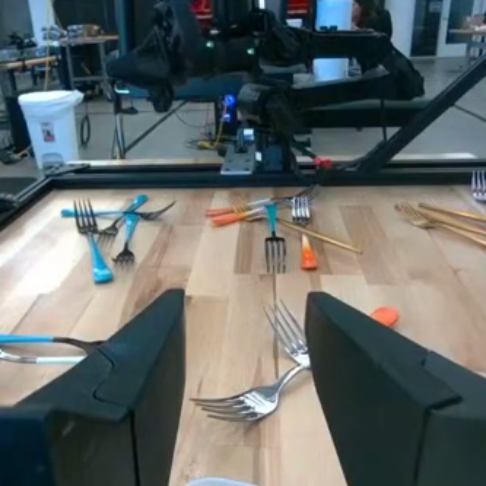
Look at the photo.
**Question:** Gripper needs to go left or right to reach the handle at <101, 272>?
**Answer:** left

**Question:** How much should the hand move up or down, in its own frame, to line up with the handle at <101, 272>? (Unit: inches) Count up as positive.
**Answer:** -6.2

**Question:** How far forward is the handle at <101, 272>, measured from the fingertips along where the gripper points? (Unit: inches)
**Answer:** 13.9

